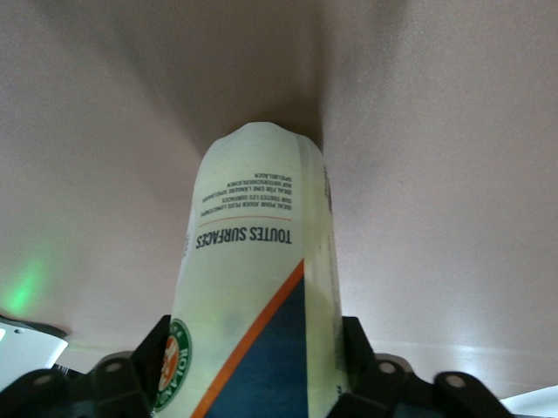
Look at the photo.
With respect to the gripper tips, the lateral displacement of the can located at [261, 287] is 4mm to the right.
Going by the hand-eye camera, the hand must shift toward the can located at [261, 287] up.
